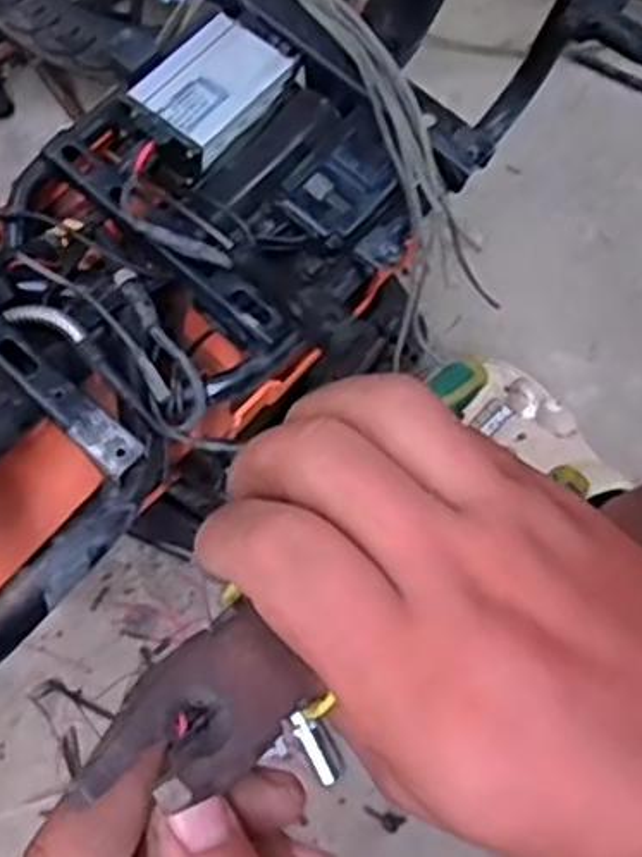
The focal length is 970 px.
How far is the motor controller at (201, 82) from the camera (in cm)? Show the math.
Edge pixels: (173, 136), (268, 42)
True span ~ 9.1 cm
Span in the image = sqrt((268 - 173)**2 + (136 - 42)**2) = 134 px
Distance = focal length * true span / span in the image = 970 * 9.1 / 134 = 65.9 cm
